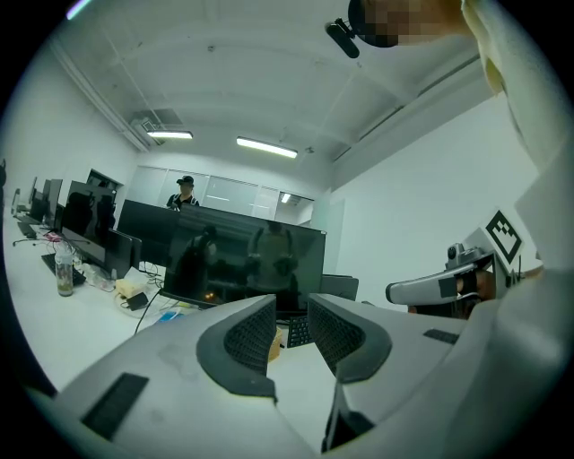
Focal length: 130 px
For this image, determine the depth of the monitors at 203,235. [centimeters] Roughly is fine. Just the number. 45
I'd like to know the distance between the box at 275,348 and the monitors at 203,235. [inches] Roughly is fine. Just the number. 18
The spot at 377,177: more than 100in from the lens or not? no
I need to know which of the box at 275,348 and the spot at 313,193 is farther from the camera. spot at 313,193
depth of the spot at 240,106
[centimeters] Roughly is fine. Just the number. 198
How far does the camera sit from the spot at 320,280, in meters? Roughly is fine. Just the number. 0.54
